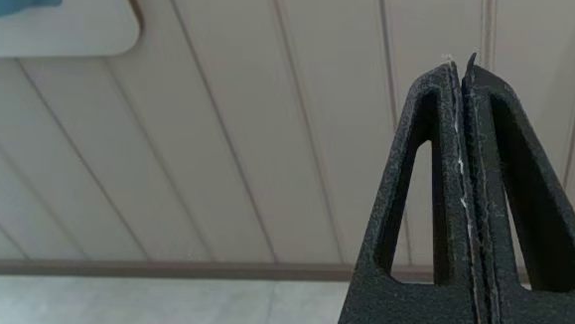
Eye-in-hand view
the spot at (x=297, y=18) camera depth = 28 inches
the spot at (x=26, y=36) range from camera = 30 inches
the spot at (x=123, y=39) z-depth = 30 inches
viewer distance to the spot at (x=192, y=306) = 44 inches
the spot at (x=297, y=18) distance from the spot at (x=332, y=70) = 3 inches
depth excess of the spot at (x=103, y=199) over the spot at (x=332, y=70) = 11 inches
